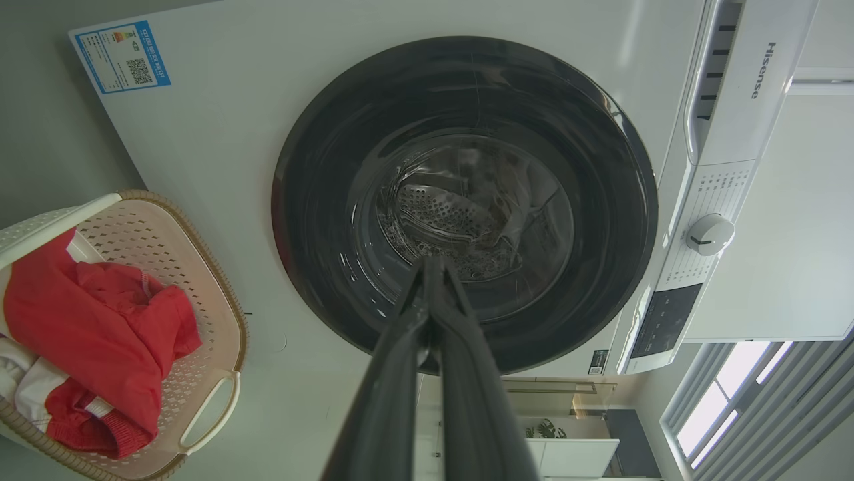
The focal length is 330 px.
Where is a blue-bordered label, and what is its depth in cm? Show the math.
Position in the image: (125, 65)
Edges: (115, 26), (129, 90)
Size in pixels = sqrt((129 - 115)**2 + (90 - 26)**2) = 66 px
Real size ~ 6.8 cm
Depth = focal length * real size / size in pixels = 330 * 6.8 / 66 = 34.0 cm
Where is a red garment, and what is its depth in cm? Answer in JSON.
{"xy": [96, 316], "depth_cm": 32.9}
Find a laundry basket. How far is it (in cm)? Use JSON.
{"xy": [135, 229], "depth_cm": 37.8}
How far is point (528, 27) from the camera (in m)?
0.316
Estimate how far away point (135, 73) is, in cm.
36.5
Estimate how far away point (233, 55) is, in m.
0.350
